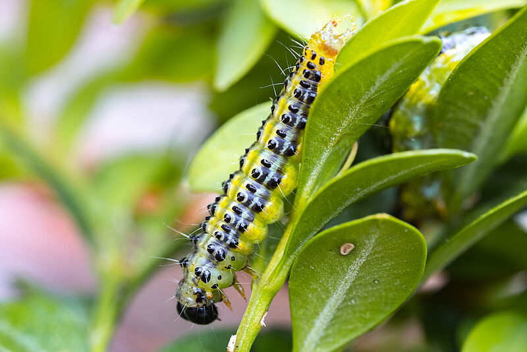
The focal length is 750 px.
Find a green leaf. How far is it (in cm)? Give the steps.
Pixel: (368, 186)
Endpoints: (290, 236), (470, 153)
Apparent size = √((470 - 290)² + (236 - 153)²) = 198 px
True size ≈ 1.8 cm
Distance = focal length · true size / apparent size = 750 · 1.8 / 198 = 6.8 cm
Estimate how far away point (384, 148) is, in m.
0.090
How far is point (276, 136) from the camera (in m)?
0.084
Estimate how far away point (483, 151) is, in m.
0.084
